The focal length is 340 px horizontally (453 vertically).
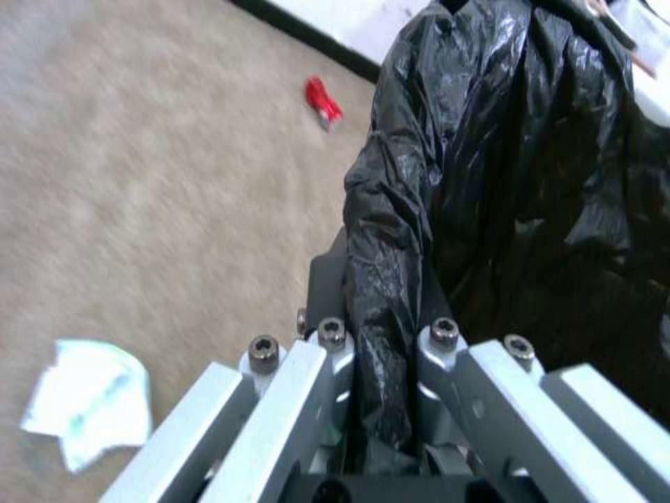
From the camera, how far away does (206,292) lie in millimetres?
541

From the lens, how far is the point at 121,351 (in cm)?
43.1

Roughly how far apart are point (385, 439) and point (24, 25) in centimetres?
86.4

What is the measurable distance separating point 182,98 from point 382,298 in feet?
2.458

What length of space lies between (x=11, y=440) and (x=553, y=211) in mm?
526

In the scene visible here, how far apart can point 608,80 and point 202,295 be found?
518 millimetres

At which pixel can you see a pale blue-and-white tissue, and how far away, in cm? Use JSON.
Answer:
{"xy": [91, 401], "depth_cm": 39.7}

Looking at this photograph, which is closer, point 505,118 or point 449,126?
point 449,126

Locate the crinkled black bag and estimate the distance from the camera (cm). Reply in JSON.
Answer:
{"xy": [516, 175], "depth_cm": 17.8}

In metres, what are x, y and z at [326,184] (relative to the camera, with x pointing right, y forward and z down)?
(-0.024, 0.800, -0.116)

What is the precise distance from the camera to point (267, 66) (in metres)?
0.917

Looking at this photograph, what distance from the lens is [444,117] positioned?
0.449 feet

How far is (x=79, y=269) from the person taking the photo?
1.548 feet

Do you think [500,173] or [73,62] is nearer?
[500,173]

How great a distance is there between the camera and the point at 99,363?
1.360 feet

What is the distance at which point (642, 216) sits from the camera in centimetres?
16.9

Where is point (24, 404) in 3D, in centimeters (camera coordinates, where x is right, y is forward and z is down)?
(-35.2, 38.0, 13.0)

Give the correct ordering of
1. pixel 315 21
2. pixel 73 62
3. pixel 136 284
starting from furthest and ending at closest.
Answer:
pixel 315 21
pixel 73 62
pixel 136 284

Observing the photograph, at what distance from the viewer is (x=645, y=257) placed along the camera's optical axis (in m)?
0.170
